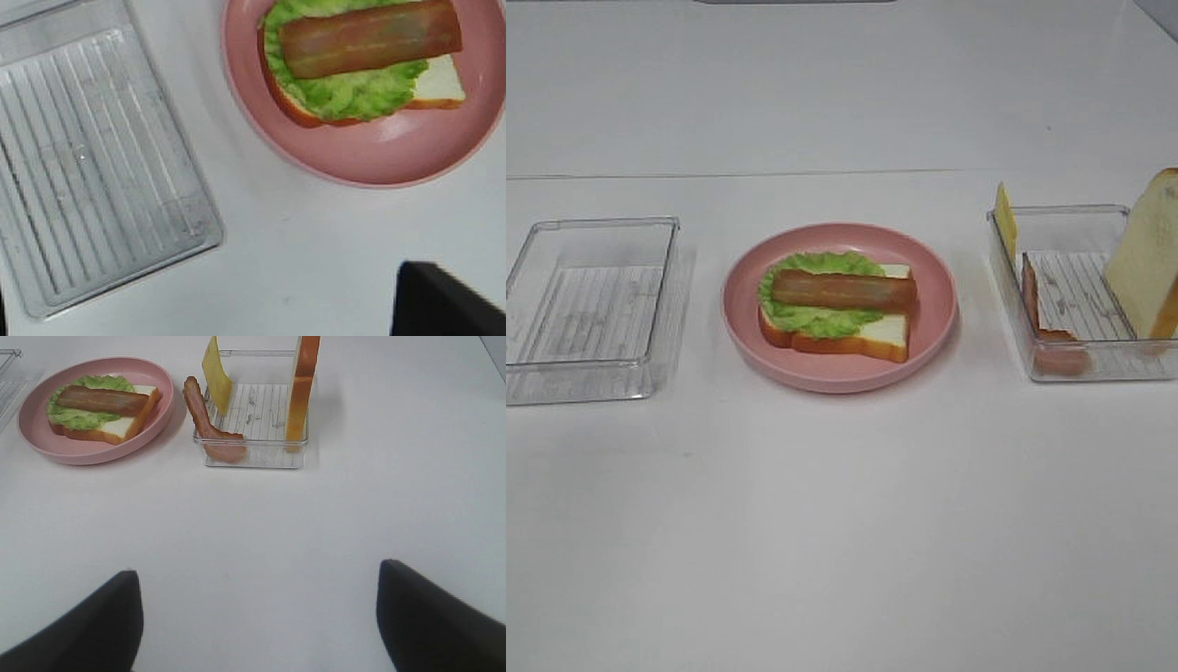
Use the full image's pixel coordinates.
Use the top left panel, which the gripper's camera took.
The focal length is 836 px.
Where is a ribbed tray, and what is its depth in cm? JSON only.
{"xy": [79, 144], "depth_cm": 51.8}
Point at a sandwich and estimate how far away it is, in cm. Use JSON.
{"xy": [364, 46], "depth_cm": 51.3}
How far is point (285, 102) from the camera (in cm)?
51.8
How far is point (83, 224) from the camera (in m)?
0.505
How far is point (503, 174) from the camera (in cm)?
53.6
